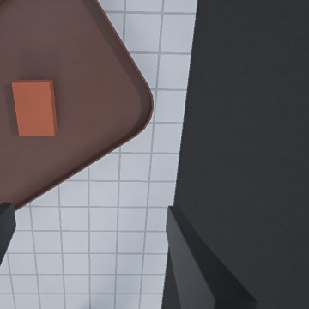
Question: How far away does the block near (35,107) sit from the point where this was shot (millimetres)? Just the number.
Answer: 294

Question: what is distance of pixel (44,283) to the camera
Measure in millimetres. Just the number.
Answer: 416

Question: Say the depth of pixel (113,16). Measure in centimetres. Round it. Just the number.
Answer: 30

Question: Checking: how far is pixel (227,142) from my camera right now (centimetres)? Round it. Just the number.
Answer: 140

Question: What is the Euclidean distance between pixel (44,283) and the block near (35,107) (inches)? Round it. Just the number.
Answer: 11

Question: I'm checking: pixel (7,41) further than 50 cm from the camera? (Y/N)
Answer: N

